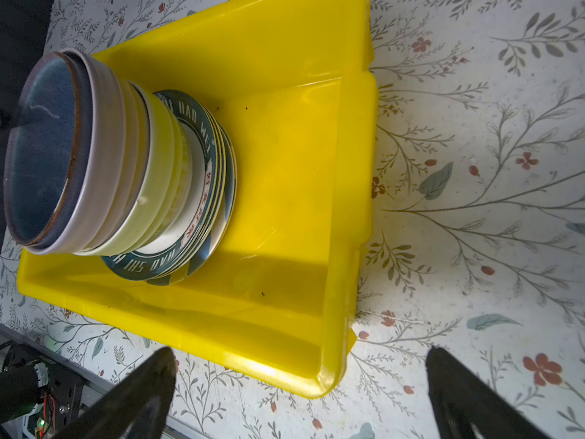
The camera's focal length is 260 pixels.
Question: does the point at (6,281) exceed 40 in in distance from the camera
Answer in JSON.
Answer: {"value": false}

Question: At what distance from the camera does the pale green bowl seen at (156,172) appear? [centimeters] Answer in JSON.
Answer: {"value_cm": 21.0}

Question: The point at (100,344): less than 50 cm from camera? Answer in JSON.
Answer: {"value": true}

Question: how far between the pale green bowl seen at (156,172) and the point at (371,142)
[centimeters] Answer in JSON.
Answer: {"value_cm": 16.9}

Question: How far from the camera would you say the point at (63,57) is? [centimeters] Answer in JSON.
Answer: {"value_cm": 19.2}

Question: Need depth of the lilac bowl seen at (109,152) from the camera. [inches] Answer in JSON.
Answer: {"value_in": 7.0}

